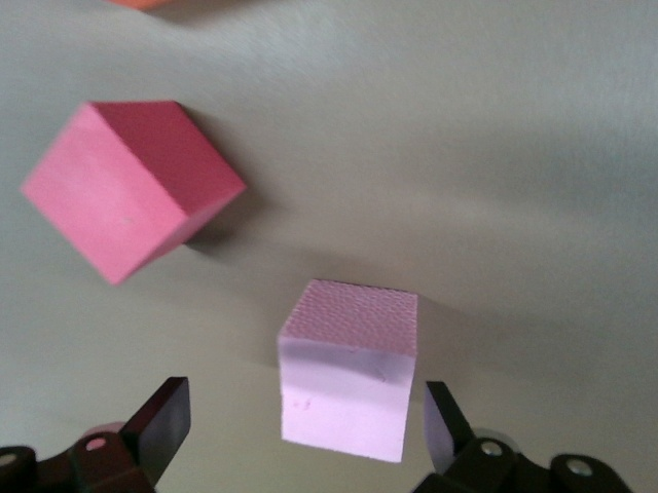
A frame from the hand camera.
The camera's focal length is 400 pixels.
Seen from the camera, the red block seen at (130, 186) lies at a depth of 166 millimeters.
End to end, the pink block seen at (350, 385) spans about 84 millimeters.
The physical width of the pink block seen at (350, 385) comes out to 60 millimeters.
